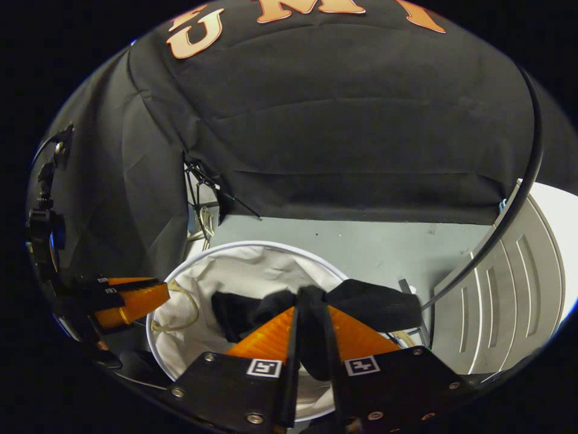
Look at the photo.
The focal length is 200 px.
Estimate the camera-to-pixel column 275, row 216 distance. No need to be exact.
Around 1.08 meters.
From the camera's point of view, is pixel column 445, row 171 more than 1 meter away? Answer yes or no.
No.
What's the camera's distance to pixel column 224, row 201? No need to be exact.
Around 1.04 meters.
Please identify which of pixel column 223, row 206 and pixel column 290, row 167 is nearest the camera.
Pixel column 290, row 167.
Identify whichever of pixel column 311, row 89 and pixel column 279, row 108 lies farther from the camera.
Pixel column 279, row 108.
